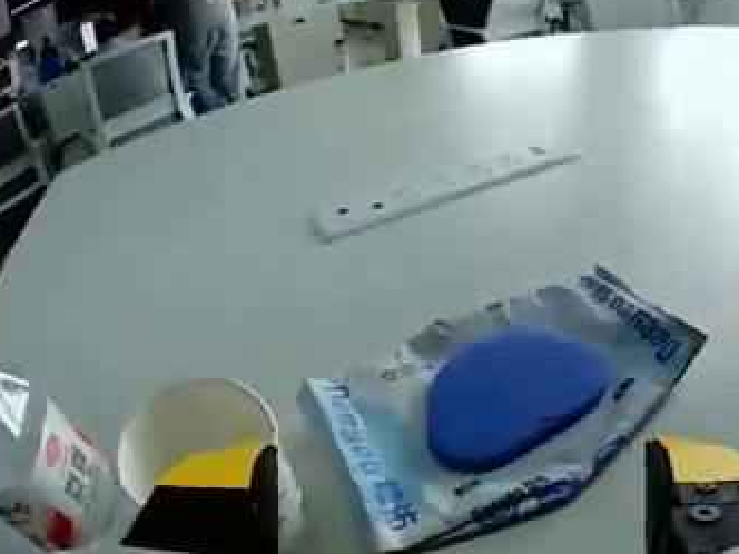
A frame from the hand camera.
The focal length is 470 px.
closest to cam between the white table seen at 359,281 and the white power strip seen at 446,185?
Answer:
the white table
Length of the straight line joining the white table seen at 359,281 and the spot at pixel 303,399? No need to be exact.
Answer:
~0.14 m
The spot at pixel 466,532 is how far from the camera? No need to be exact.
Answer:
~0.20 m
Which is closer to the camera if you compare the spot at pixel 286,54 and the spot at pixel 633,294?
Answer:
the spot at pixel 633,294
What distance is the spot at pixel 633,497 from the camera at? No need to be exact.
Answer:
~0.19 m
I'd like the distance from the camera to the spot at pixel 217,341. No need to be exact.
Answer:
~0.34 m
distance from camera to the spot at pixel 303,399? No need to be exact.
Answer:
~0.25 m
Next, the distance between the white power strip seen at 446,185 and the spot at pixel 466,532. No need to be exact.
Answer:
~0.34 m
